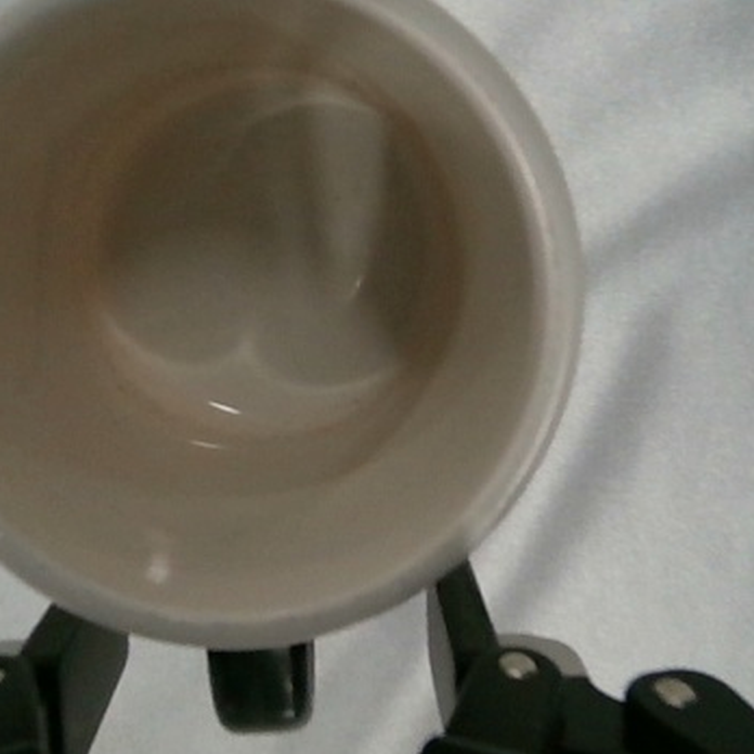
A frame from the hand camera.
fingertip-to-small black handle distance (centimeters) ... 4.4
